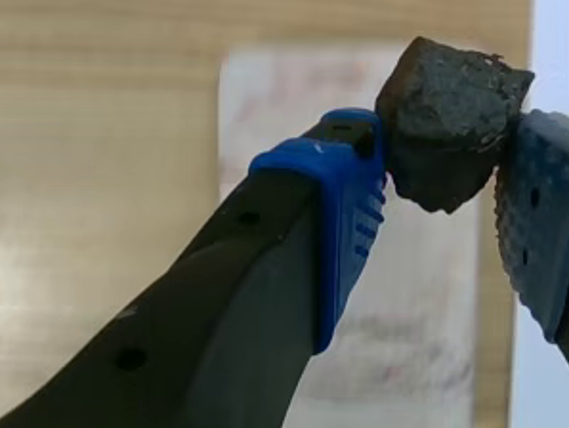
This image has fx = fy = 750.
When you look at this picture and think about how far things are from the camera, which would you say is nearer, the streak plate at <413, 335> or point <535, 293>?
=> point <535, 293>
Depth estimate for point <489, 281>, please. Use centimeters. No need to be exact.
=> 19 centimeters
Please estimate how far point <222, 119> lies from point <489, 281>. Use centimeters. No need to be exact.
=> 8 centimeters
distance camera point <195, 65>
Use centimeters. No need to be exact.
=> 19 centimeters
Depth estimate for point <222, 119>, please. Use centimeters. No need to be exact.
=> 18 centimeters
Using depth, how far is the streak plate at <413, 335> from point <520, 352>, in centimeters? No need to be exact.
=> 3 centimeters
